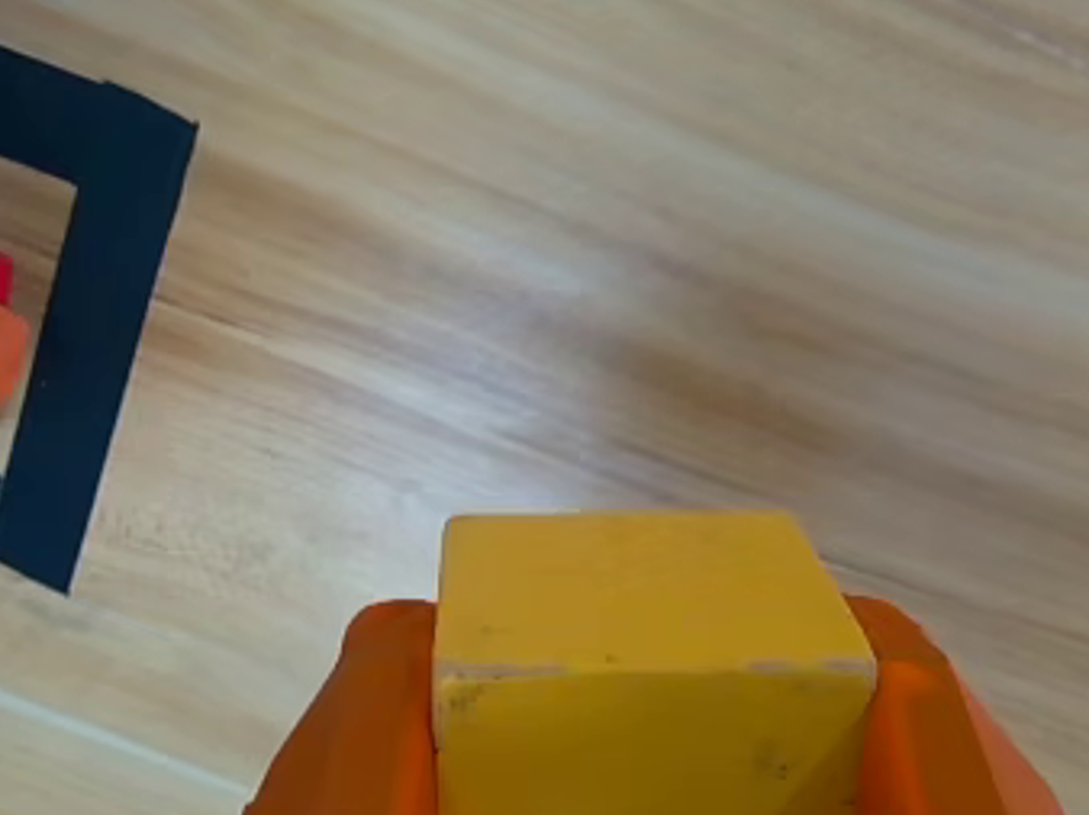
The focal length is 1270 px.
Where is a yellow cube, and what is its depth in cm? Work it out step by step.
Pixel: (655, 678)
Edges: (436, 734), (858, 734)
Apparent size = 858 - 436 = 422 px
True size ≈ 4.1 cm
Distance = focal length × true size / apparent size = 1270 × 4.1 / 422 = 12.3 cm
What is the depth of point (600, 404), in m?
0.248
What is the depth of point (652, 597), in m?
0.132
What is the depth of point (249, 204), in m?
0.243
